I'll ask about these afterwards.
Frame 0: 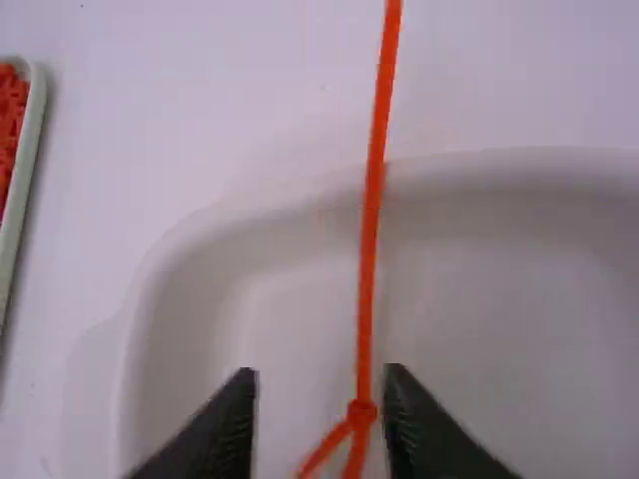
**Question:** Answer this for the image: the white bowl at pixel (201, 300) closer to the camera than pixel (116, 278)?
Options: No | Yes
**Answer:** Yes

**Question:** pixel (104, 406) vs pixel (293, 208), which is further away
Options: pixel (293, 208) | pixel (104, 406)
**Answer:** pixel (104, 406)

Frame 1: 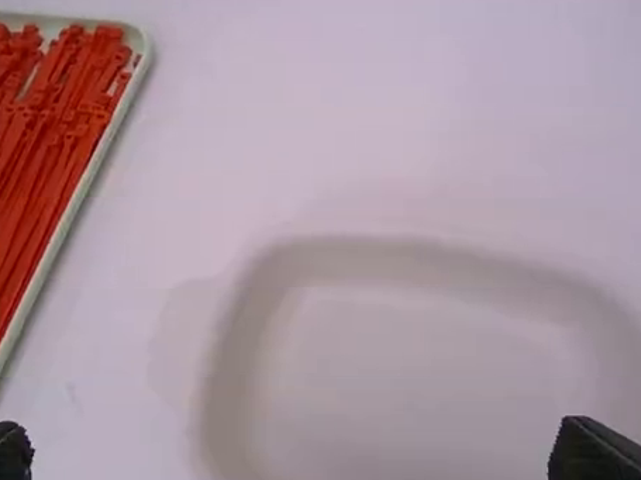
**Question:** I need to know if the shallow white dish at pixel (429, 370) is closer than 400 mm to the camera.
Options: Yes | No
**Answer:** Yes

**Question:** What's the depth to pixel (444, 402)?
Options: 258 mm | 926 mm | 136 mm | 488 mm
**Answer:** 258 mm

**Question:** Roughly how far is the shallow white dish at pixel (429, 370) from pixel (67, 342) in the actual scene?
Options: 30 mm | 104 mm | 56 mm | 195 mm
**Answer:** 195 mm

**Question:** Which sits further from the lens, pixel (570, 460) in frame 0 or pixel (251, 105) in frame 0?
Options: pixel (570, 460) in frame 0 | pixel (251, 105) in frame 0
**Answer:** pixel (251, 105) in frame 0

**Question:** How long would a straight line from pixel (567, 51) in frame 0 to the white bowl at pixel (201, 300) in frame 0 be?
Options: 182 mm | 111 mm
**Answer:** 182 mm

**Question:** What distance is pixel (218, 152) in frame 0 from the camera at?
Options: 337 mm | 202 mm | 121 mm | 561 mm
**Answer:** 202 mm

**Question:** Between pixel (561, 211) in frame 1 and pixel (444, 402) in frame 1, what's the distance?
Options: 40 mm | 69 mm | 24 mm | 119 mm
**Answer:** 119 mm

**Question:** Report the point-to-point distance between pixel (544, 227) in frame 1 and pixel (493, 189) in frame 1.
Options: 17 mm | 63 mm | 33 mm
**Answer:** 33 mm

